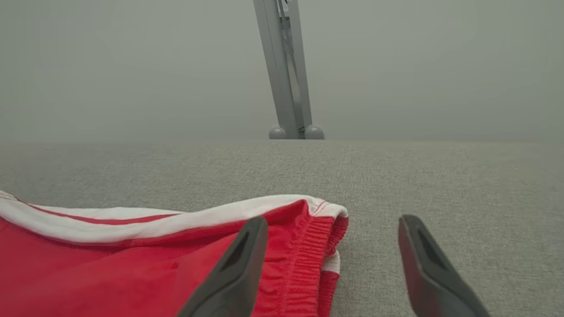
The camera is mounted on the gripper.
The vector from the waistband at 309,263 to the surface at 334,77 has a length of 51.7 centimeters.
Of the surface at 32,191 and the waistband at 309,263, the camera is farther from the surface at 32,191.
The surface at 124,285 and the surface at 318,265 differ in depth, and the closer of them is the surface at 318,265.
The range from the camera to the surface at 334,77 is 62.5 centimeters.
Along the camera's viewing axis, the surface at 448,105 is 57.5 centimeters out.
Between the surface at 450,42 and the surface at 124,285, the distance is 55.8 centimeters.
